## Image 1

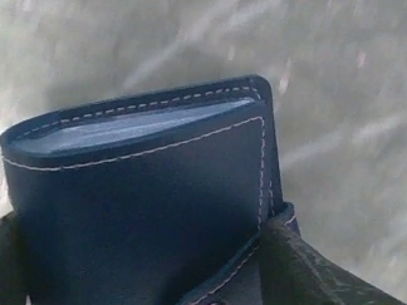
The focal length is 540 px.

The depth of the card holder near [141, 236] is 13.1 cm.
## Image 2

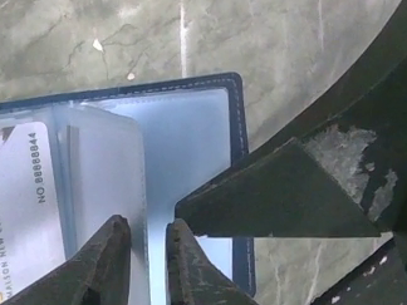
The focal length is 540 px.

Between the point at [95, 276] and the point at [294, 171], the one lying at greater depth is the point at [294, 171].
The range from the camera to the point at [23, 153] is 17.7 cm.
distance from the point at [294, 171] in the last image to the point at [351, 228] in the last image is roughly 3.5 cm
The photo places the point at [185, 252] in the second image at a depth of 11.2 cm.
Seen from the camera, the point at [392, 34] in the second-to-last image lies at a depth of 15.3 cm.
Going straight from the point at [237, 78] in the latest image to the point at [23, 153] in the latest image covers 9.9 cm.
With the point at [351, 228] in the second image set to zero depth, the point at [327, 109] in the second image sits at -2.5 cm.
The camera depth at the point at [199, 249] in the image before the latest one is 13.8 cm.
